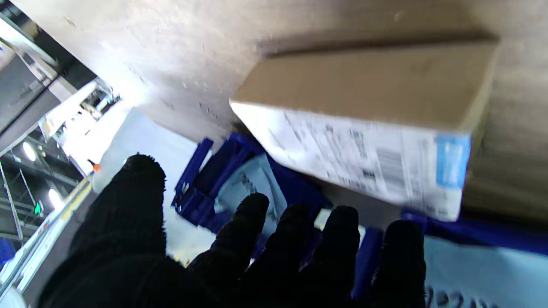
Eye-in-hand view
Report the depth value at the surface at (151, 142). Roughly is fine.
88 centimeters.
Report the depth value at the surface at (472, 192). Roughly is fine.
16 centimeters.
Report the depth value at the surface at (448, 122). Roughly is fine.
8 centimeters.
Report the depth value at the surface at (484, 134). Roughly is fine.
12 centimeters.
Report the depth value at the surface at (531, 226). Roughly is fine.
16 centimeters.
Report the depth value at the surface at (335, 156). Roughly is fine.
14 centimeters.
